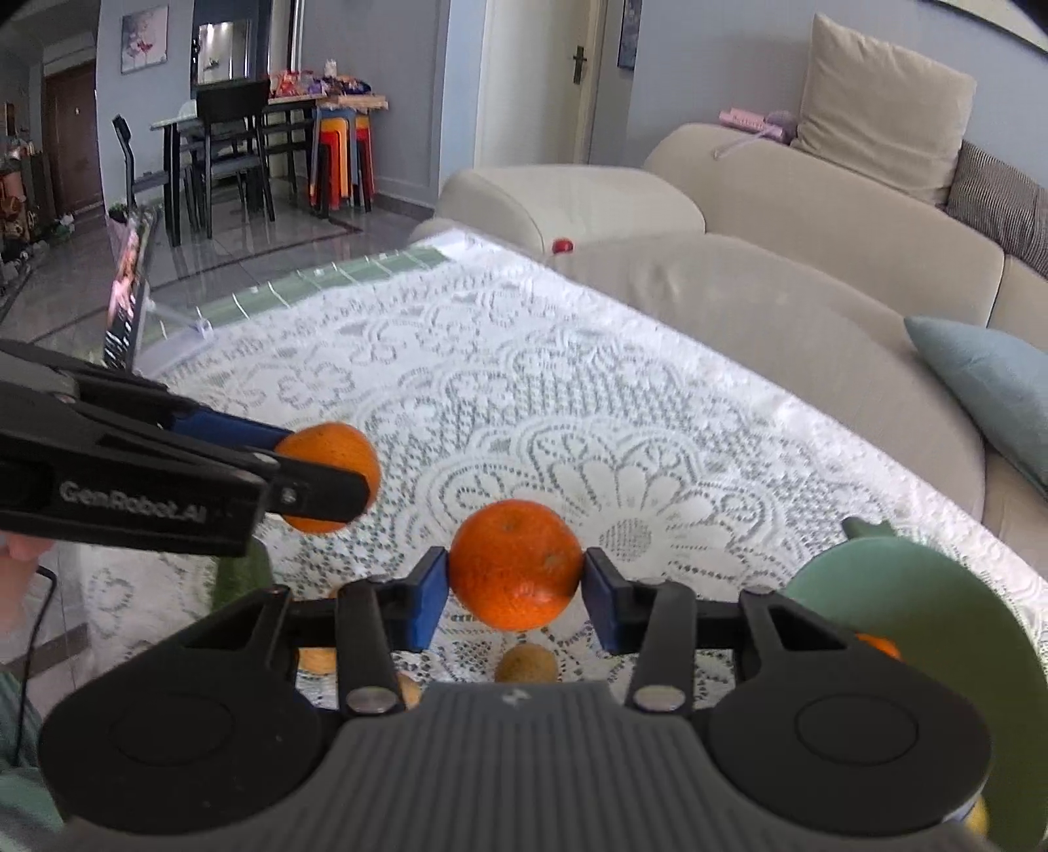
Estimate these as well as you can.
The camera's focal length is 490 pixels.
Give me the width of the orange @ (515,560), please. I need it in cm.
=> 3.8 centimetres
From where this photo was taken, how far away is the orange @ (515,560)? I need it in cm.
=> 13.1 centimetres
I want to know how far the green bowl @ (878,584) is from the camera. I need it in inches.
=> 7.2 inches
